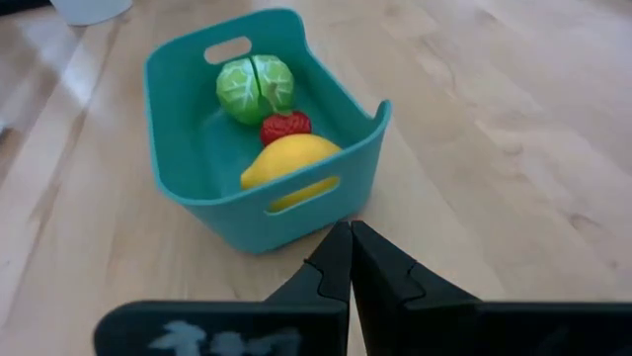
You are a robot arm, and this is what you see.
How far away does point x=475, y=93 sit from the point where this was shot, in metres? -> 0.227
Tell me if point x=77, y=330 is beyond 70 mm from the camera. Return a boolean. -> true
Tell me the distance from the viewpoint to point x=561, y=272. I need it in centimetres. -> 14.1
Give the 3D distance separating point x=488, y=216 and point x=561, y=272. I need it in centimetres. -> 3.8
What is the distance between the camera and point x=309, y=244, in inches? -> 6.6
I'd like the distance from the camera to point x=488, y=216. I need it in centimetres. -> 16.4
